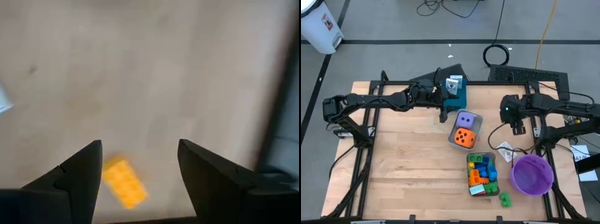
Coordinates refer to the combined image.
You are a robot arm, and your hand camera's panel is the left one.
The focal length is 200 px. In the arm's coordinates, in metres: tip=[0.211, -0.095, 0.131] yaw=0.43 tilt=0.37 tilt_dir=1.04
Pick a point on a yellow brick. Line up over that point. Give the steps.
Yellow brick: at (125, 182)
Spot straight below the gripper: (94, 113)
Offset right in the picture ≈ 0.033 m
Offset up in the picture ≈ -0.083 m
Picture right, in the arm's axes = (cos(yaw), sin(yaw)) = (cos(0.43), sin(0.43)) = (0.909, 0.417)
Picture up, in the arm's axes = (-sin(yaw), cos(yaw)) = (-0.417, 0.909)
Move = offset right × picture right + offset up × picture up = 0.033 × (0.909, 0.417) + (-0.083) × (-0.417, 0.909) = (0.065, -0.062) m
Goal = tip + move = (0.211, -0.095) + (0.065, -0.062) = (0.276, -0.157) m
Length of the move = √(0.065² + (-0.062)²) = 0.090 m
Lined up before the move (within 0.02 m)? 0.090 ≥ 0.02, so no
